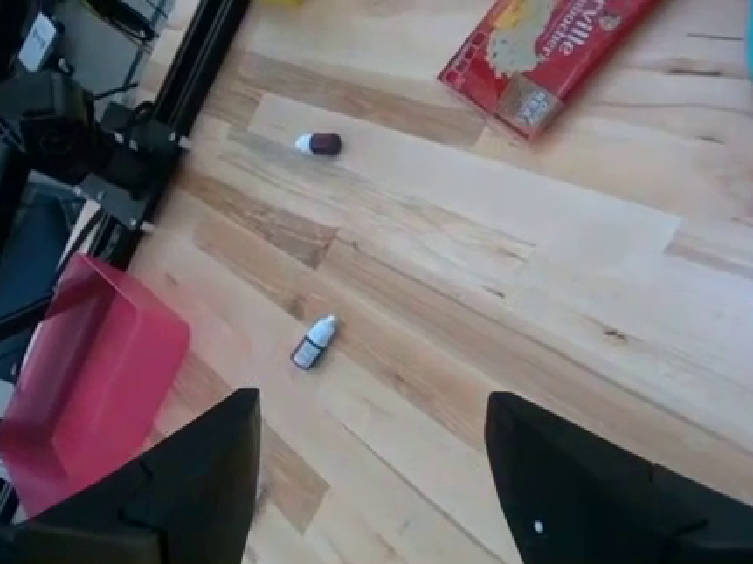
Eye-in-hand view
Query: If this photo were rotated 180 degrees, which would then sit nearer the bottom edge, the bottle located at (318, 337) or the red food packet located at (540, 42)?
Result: the red food packet
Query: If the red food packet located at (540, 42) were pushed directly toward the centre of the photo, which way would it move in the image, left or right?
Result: left
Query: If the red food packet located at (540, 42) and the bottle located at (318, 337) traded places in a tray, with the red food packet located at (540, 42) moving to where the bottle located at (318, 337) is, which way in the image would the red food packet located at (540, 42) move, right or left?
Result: left
